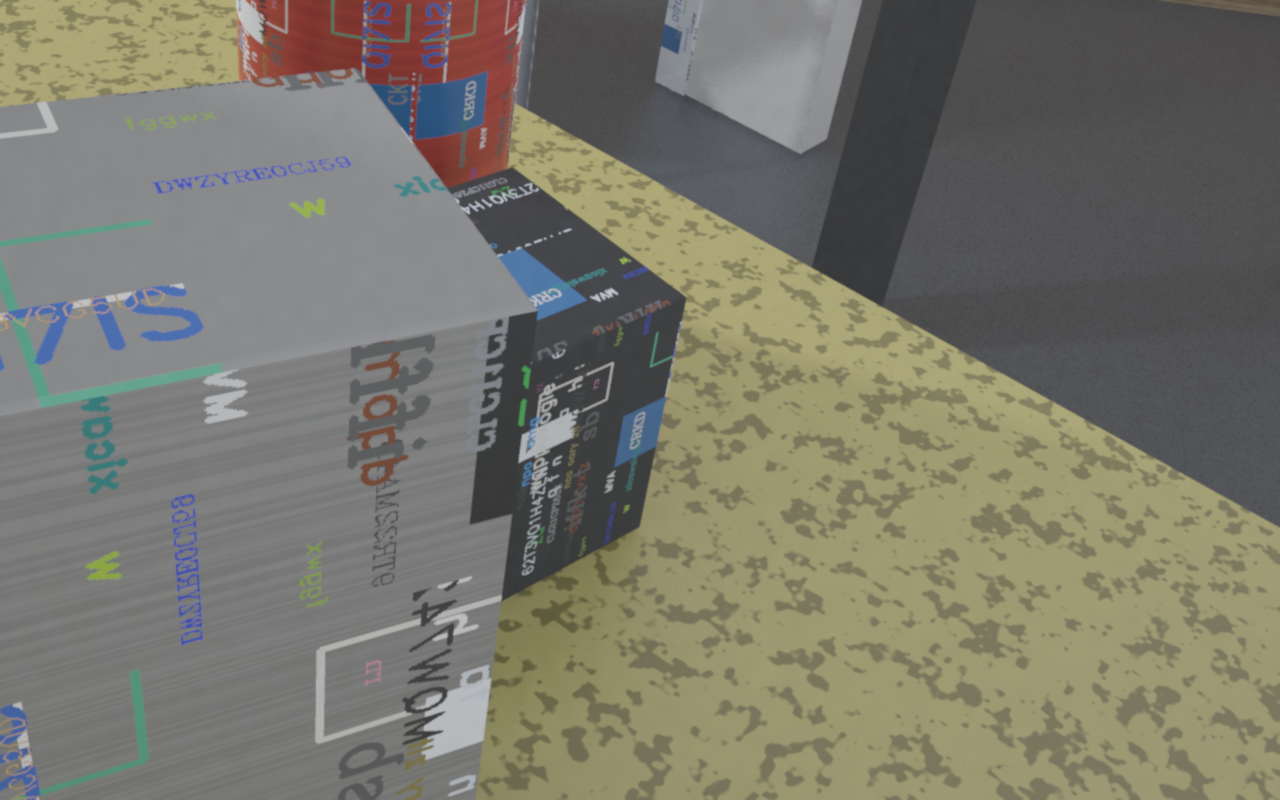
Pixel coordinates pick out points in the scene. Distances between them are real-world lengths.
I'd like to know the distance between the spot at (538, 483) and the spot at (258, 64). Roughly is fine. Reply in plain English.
The distance separating the spot at (538, 483) and the spot at (258, 64) is roughly 13 centimetres.
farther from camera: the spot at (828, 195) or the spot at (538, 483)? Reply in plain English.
Comparing the spot at (828, 195) with the spot at (538, 483), the object at greater depth is the spot at (828, 195).
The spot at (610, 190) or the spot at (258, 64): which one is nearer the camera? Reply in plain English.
Checking the spot at (610, 190) against the spot at (258, 64), the one with less depth is the spot at (258, 64).
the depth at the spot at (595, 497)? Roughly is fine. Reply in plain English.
The spot at (595, 497) has a depth from the camera of 38 centimetres.
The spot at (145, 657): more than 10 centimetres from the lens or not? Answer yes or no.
Yes.
